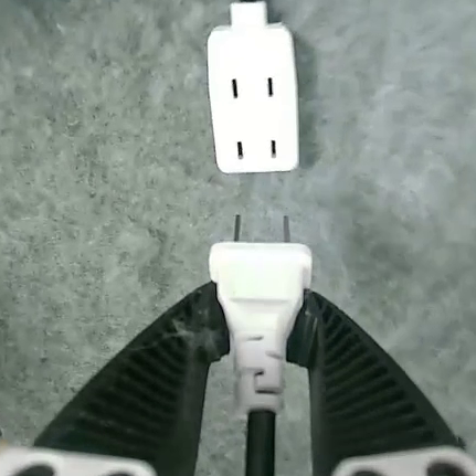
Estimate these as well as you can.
Query: I'm curious how wide the outlet block near (252, 98) is. Report lengths in cm. Roughly is fine. Spell it out.
Result: three centimetres
Query: How long is the outlet block near (252, 98) please in cm? Roughly is fine. Spell it out.
Result: six centimetres
Query: Which of these is closer to the viewer: the outlet block near (252, 98) or the white two-prong plug near (261, 274)?
Result: the white two-prong plug
Query: How far is the outlet block near (252, 98) from the white two-prong plug near (261, 274) in cm? Roughly is fine. Spell it out.
Result: eight centimetres
